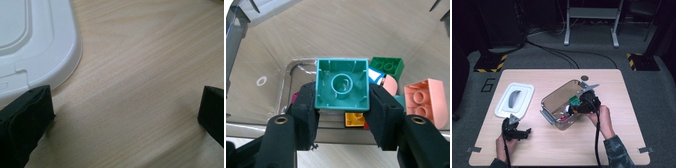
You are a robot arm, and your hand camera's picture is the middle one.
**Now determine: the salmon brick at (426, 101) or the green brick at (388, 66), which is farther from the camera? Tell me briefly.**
the green brick

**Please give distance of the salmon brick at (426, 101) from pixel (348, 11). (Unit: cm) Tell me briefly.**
Roughly 24.8 cm.

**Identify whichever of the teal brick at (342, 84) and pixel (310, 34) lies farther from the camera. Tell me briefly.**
Farther: pixel (310, 34)

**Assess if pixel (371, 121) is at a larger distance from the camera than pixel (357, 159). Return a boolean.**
False

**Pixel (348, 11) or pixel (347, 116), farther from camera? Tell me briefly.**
I think pixel (348, 11).

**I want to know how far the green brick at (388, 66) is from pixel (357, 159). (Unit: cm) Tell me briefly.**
Roughly 14.4 cm.

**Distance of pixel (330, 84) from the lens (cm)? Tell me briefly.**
Maybe 9.5 cm.

